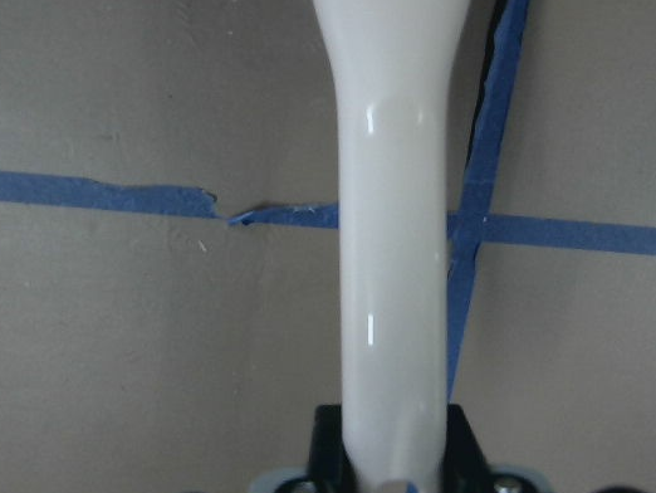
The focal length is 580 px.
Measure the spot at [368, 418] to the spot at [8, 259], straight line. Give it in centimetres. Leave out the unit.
14
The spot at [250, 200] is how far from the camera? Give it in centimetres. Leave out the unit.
19
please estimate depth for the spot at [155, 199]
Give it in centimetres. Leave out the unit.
19
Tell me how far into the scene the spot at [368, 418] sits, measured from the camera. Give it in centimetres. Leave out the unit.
12
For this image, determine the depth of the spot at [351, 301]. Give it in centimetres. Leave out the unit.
12
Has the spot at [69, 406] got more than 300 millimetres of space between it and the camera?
Nope
